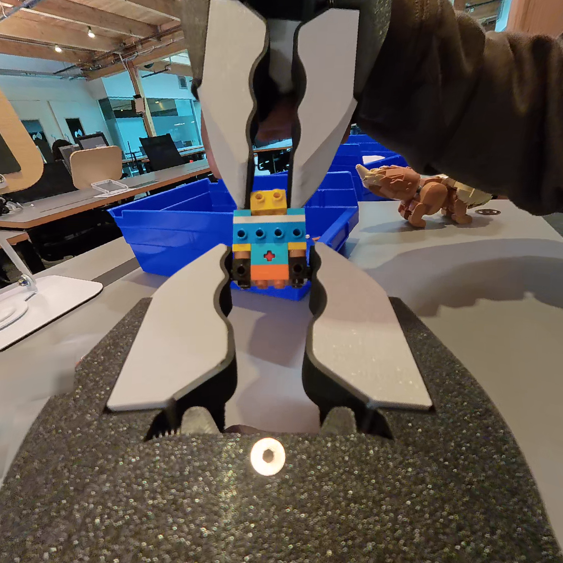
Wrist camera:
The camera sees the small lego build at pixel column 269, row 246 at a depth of 119 mm.
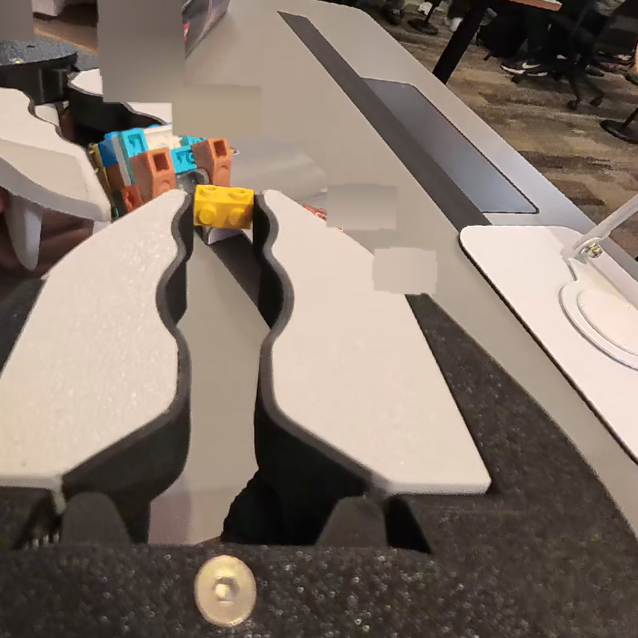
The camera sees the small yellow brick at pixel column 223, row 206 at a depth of 132 mm.
